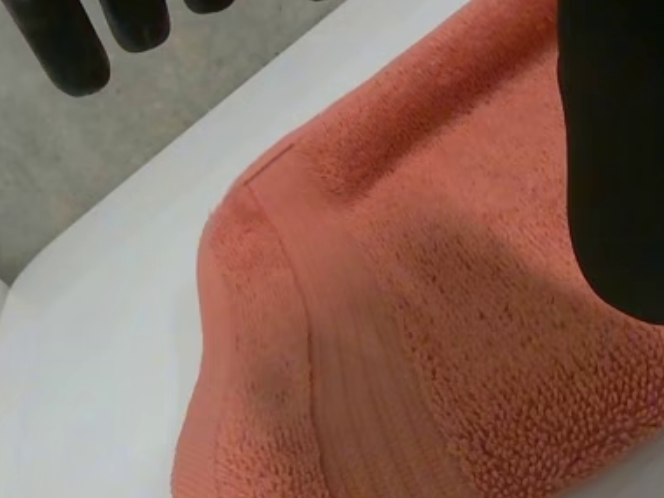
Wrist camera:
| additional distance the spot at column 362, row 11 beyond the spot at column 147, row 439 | 27.2 cm |
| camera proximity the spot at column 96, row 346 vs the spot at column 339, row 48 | The spot at column 96, row 346 |
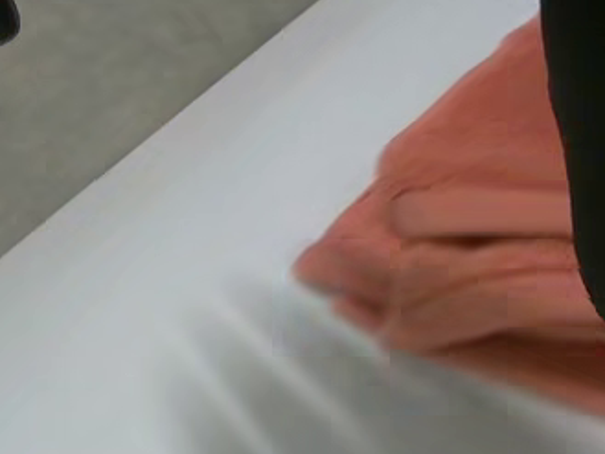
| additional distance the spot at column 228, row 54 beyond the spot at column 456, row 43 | 24.1 cm |
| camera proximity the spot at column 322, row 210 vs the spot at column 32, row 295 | The spot at column 322, row 210 |
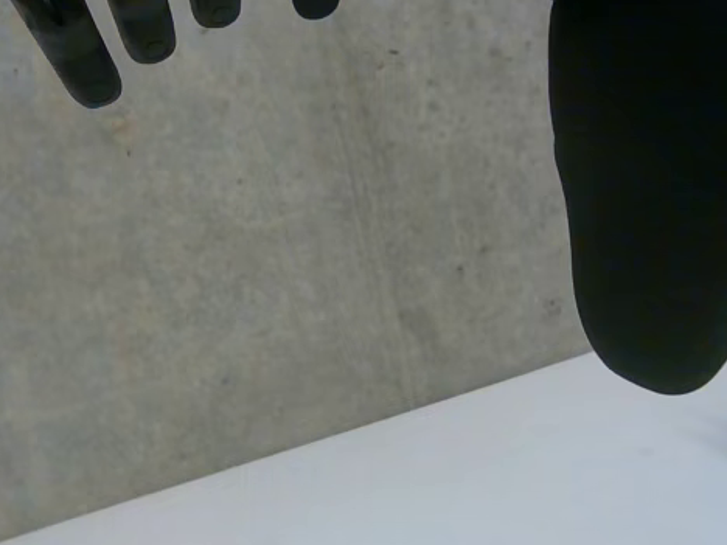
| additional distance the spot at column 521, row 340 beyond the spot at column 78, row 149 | 15.6 cm |
